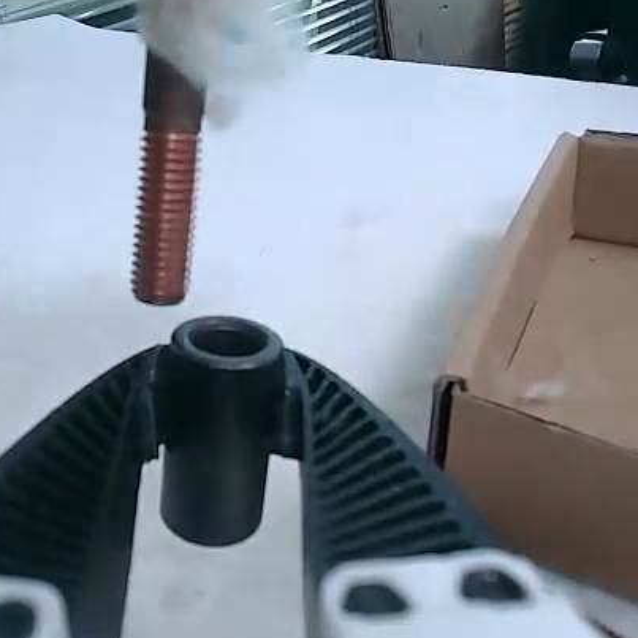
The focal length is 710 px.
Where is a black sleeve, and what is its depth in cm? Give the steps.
Position in the image: (222, 429)
Edge pixels: (222, 317), (237, 543)
Span in pixels = sqrt((237 - 222)**2 + (543 - 317)**2) = 226 px
Physical span ~ 3.8 cm
Distance from the camera = focal length * physical span / span in pixels = 710 * 3.8 / 226 = 11.9 cm
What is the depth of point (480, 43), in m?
1.22
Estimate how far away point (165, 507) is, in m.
0.12
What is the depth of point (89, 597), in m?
0.08
